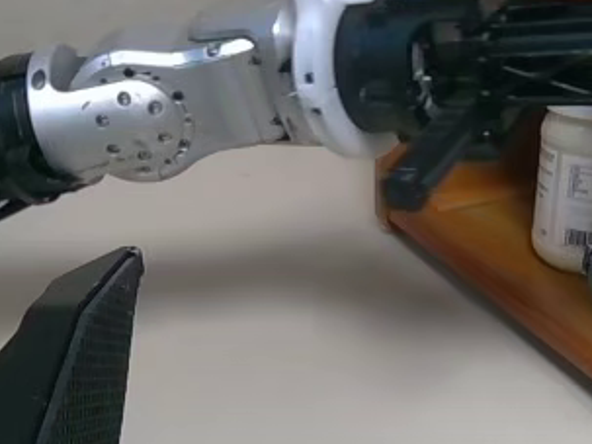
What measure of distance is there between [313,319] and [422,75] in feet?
0.56

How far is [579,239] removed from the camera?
33.3cm

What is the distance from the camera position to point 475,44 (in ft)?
0.72

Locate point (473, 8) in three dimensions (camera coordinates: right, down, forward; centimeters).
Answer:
(4.9, -5.9, 21.4)

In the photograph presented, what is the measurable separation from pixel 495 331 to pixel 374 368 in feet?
0.21

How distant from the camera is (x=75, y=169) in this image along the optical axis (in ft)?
1.00

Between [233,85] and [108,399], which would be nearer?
[108,399]

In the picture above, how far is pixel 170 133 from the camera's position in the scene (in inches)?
11.43

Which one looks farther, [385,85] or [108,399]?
[385,85]

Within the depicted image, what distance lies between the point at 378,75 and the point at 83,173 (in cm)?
13.4

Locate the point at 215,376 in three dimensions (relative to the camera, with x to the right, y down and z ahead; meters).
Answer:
(-0.035, 0.067, 0.334)

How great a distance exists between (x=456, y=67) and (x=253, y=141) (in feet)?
0.30

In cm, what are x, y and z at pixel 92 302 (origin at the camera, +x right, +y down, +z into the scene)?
(-2.4, 0.9, 9.0)

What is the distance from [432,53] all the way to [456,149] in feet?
0.10

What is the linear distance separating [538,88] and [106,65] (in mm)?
156

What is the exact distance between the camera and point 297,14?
249 millimetres

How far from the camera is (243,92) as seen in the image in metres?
0.28

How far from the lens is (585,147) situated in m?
0.31

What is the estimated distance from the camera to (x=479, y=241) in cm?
38.4

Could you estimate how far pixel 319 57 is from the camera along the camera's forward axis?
0.25 m
